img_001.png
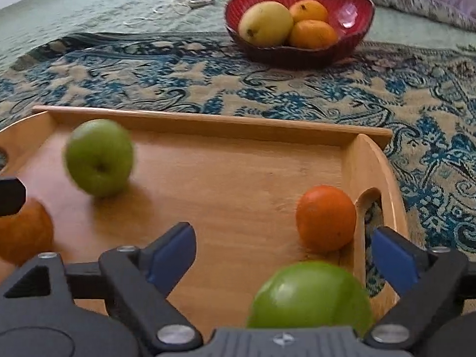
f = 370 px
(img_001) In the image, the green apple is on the left.
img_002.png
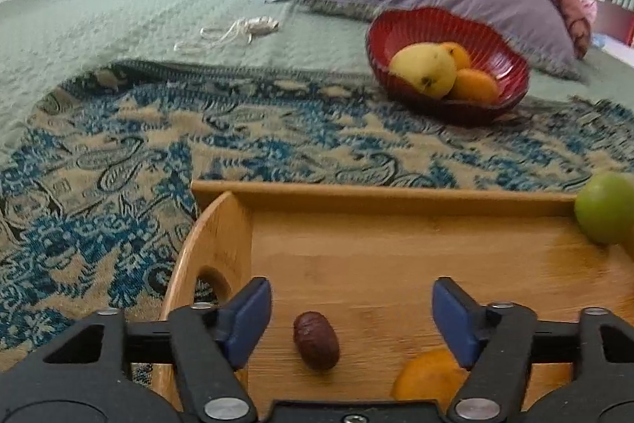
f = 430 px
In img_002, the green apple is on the right.
